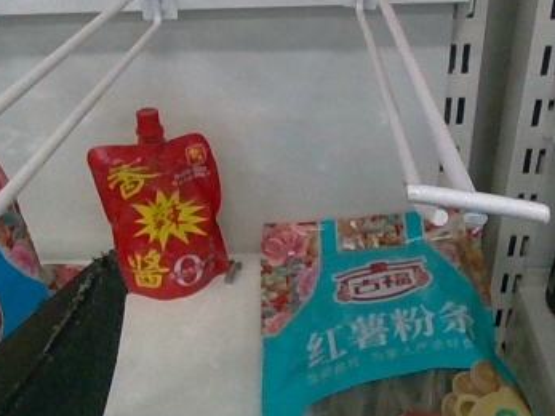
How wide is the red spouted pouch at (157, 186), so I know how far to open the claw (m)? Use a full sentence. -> The real-world width of the red spouted pouch at (157, 186) is close to 0.096 m.
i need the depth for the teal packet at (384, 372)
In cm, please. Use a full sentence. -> The teal packet at (384, 372) sits 43.5 cm from the camera.
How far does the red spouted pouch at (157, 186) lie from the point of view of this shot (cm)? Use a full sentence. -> The red spouted pouch at (157, 186) has a depth from the camera of 52.2 cm.
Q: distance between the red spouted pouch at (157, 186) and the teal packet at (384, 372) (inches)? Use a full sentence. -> Taking depth into account, the red spouted pouch at (157, 186) and the teal packet at (384, 372) are 9.1 in apart.
